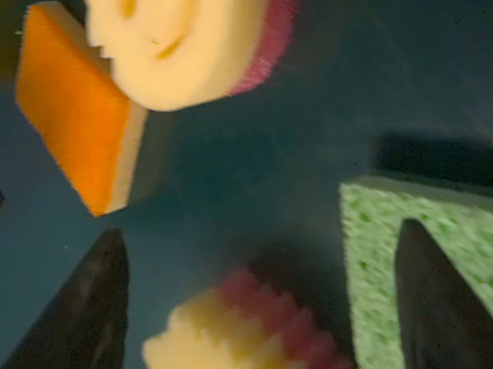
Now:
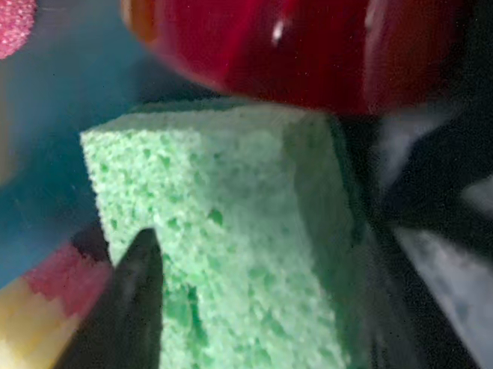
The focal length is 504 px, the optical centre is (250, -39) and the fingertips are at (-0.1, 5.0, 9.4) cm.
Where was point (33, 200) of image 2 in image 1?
[210, 221]
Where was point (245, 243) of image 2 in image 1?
out of view
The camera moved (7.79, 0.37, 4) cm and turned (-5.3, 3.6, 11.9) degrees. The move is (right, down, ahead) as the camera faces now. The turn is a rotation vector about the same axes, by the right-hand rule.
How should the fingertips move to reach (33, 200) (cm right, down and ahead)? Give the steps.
Same point in image 1: (210, 221)
Lens distortion: small
Corrected for the turn = (210, 221) rotated by (5.3, -3.6, -11.9) degrees = (228, 171)
Shift in x = 228 - 33 = 195 px
Pixels from centre = 228 - 250 = -22 px
Depth = (focal length * move right - pixels from centre * move ahead) / shift = (504 * 7.79 - (-22) * 4) / 195 = (3926.16 - (-88)) / 195 = 4014.16 / 195 = 20.6 cm
Right of the camera ≈ -8.9 cm
Down from the camera ≈ 9.2 cm
Offset = (right, down, depth) - fingertips = (-8.9, 9.2, 20.6) - (-0.1, 5.0, 9.4) = (-8.8, 4.2, 11.2) cm
Would the fingertips close on that exact spot? no
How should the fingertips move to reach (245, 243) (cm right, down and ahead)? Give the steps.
Same point in image 1: out of view, so can't triangulate
Depth ≈ 10.0 cm
Right of the camera ≈ -0.1 cm
Down from the camera ≈ 5.3 cm
Offset = (right, down, depth) - fingertips = (-0.1, 5.3, 10.0) - (-0.1, 5.0, 9.4) = (0.0, 0.3, 0.6) cm
Would the fingertips close on that exact spot? yes
